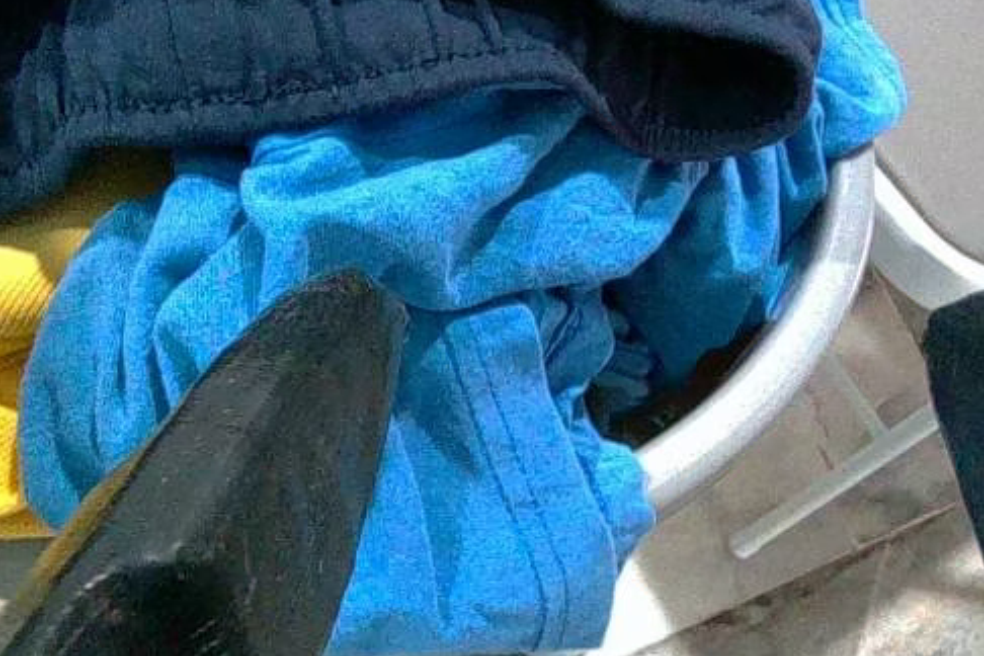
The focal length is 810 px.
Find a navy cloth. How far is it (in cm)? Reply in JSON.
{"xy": [488, 205], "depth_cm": 15.3}
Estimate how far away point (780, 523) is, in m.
0.766
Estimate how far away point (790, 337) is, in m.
0.214
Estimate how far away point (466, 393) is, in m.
0.159
